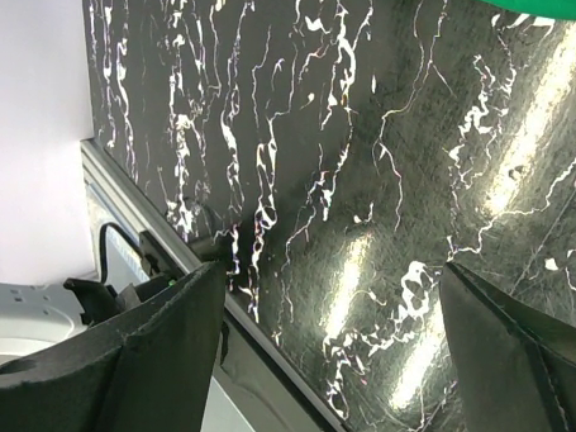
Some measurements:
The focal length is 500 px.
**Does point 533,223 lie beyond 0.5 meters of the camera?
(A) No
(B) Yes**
(A)

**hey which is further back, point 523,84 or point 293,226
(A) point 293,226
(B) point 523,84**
(A)

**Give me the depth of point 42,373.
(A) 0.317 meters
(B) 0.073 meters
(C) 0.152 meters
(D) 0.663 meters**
(B)

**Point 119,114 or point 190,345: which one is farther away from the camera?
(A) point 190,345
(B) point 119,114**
(B)

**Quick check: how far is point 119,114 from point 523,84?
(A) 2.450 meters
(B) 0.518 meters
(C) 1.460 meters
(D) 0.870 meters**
(B)

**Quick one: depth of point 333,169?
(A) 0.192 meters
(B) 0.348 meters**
(B)

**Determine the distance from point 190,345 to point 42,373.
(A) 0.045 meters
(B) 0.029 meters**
(A)

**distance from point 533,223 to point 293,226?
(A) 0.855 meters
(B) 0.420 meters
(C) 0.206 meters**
(C)

